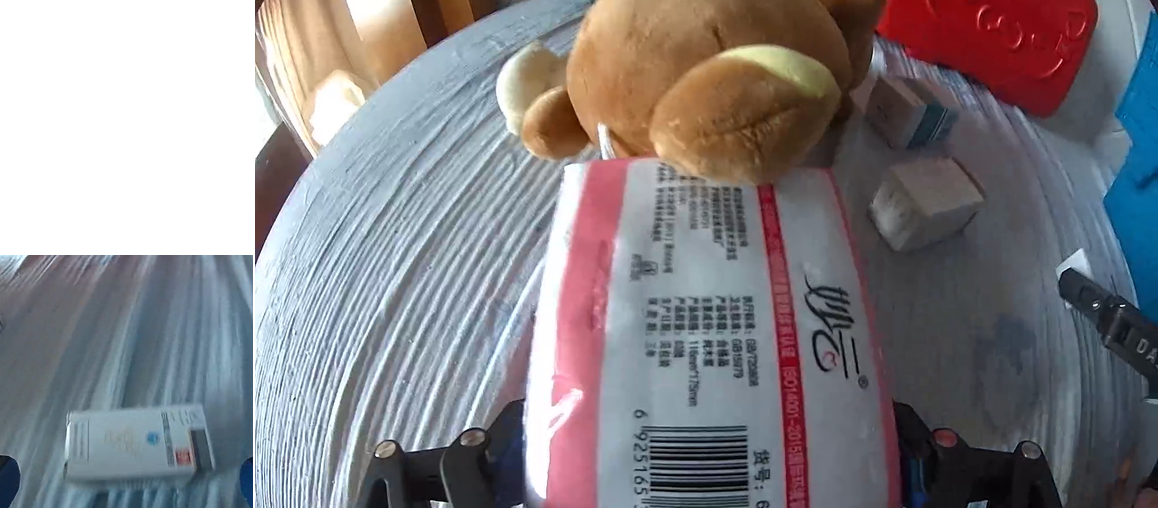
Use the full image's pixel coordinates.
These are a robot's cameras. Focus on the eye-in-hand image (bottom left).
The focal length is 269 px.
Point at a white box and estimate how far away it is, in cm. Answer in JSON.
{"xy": [137, 446], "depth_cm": 10.5}
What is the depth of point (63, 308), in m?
0.205
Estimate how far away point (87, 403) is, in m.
0.148
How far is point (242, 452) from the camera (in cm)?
12.4
